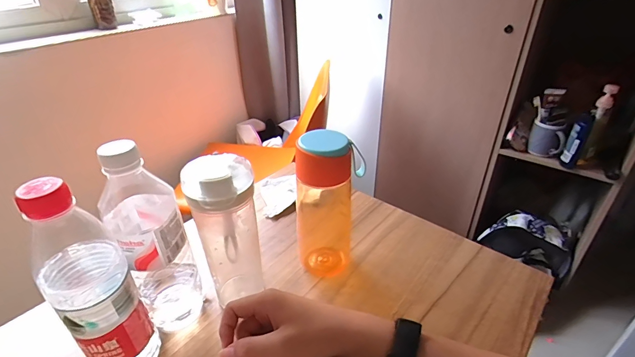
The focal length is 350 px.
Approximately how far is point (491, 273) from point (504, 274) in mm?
17

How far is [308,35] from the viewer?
1.476 meters

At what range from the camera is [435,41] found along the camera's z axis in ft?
3.598

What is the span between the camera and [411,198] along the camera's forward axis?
148.8cm

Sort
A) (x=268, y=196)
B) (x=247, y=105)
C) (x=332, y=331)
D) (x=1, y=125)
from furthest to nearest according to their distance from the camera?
(x=247, y=105) > (x=1, y=125) > (x=268, y=196) > (x=332, y=331)

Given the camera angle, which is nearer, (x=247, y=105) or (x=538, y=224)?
(x=538, y=224)

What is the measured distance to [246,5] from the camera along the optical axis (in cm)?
143.9

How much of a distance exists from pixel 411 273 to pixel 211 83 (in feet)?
4.354

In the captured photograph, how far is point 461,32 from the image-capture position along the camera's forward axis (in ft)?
3.408

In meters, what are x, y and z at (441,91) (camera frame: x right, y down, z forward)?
(0.410, -0.286, 1.150)

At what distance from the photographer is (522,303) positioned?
0.428 metres

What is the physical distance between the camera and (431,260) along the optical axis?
0.495 meters

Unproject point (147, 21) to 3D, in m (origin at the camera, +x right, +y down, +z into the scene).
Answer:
(-0.605, -0.560, 1.244)

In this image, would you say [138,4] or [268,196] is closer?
[268,196]

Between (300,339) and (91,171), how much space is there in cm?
134.9

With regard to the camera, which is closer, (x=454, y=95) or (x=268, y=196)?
(x=268, y=196)

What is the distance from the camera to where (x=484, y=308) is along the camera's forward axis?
429mm

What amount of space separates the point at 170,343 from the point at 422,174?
1.188 metres

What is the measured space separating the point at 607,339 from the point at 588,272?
22.3cm

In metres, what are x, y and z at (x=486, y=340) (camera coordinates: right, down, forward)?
(0.189, 0.181, 0.389)

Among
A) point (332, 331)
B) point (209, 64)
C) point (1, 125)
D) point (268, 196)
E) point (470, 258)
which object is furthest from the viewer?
point (209, 64)

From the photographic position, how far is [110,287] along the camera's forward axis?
30.4 cm

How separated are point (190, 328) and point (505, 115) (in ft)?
3.661
